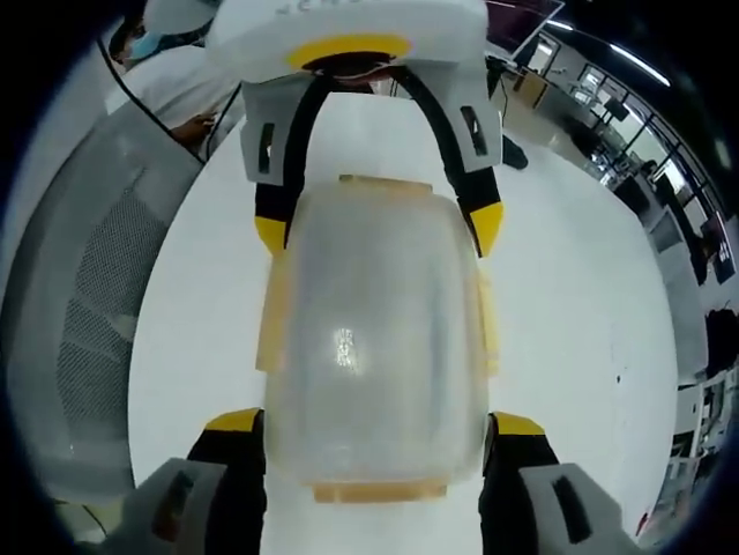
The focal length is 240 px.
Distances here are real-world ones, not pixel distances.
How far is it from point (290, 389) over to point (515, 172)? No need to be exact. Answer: Roughly 407 millimetres.
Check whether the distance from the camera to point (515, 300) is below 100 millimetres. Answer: No.
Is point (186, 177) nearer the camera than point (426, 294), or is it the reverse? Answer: Point (426, 294).
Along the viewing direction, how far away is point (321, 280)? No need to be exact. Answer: Roughly 166 millimetres.
